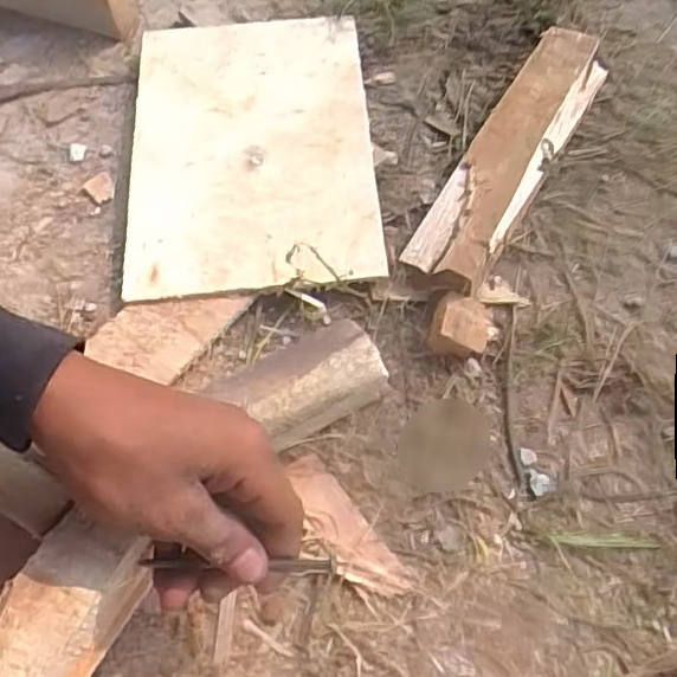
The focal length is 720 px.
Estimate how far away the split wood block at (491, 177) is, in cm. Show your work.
Endpoints: (587, 33), (432, 284)
Actual span: about 21.8 cm
Apparent span = sqrt((587 - 432)^2 + (284 - 33)^2) = 295 px
Distance = focal length * actual span / apparent span = 720 * 21.8 / 295 = 53.2 cm
